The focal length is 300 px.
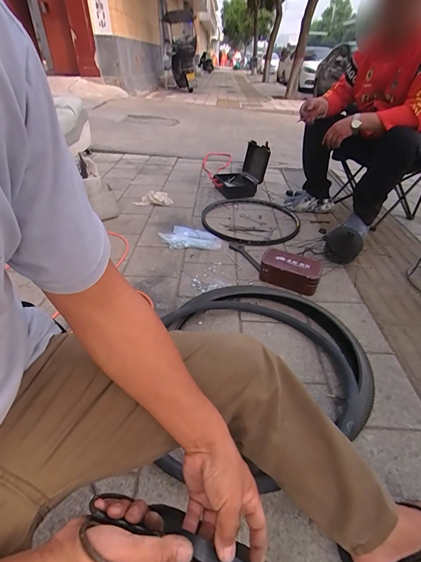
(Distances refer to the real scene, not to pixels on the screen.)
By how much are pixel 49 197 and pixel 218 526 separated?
410 millimetres

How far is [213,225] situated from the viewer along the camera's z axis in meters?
1.646

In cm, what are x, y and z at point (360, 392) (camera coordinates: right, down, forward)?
(39.7, 29.2, 78.4)

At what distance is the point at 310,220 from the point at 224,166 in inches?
43.30

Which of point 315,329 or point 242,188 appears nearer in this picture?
point 315,329

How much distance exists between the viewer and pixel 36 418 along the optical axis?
1.167ft

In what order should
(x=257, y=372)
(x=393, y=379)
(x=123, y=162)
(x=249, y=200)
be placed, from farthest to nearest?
(x=123, y=162), (x=249, y=200), (x=393, y=379), (x=257, y=372)

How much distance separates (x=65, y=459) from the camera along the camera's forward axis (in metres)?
0.349

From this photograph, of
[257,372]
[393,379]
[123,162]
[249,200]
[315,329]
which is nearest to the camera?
[257,372]

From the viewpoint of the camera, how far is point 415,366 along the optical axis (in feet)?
2.947

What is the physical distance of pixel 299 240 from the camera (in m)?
1.491

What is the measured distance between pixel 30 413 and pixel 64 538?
136 millimetres

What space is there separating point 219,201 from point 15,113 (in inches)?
66.30

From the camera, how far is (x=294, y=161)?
2443mm

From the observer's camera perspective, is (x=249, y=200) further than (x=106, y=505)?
Yes

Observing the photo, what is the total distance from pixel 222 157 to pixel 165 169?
554 mm

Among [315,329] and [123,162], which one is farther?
[123,162]

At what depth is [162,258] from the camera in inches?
53.44

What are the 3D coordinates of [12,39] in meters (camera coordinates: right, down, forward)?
(-0.138, -0.168, 0.207)

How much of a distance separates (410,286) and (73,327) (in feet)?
4.251

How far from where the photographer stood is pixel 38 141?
239mm

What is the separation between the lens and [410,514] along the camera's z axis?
1.769 feet

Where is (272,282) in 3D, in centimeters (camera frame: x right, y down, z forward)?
(25.1, 0.5, 119.8)
